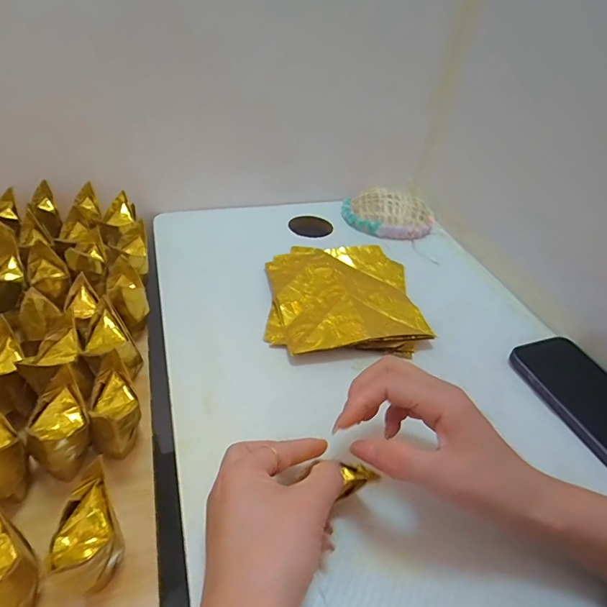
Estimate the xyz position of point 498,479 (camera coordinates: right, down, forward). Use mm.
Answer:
(105, 95, 229)

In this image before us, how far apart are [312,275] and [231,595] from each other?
0.309 meters

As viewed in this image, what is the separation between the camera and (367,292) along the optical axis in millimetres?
435

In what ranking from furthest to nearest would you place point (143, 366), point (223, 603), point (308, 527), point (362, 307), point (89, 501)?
point (362, 307)
point (143, 366)
point (89, 501)
point (308, 527)
point (223, 603)

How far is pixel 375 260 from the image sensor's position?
483 millimetres

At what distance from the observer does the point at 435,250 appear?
1.770 feet

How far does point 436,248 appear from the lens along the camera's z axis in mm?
544

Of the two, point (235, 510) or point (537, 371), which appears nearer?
point (235, 510)

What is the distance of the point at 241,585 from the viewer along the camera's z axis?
0.186 m

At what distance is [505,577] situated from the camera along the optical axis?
25.4 cm

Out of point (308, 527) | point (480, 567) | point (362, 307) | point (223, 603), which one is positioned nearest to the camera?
point (223, 603)

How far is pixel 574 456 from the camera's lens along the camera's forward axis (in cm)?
33.5

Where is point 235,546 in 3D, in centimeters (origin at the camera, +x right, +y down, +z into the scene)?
(-3.2, 11.4, 19.9)

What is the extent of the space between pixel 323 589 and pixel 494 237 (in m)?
0.366

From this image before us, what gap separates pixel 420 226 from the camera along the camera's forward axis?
1.823 feet

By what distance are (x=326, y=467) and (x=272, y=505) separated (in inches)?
1.59

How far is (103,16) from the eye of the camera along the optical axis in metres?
0.591

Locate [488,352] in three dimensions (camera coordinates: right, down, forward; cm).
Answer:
(17.6, 4.6, 40.3)

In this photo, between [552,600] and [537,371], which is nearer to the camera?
[552,600]

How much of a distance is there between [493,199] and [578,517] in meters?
0.272

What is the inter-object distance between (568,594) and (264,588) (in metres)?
0.191

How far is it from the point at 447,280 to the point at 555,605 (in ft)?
1.056

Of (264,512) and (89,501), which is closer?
(264,512)
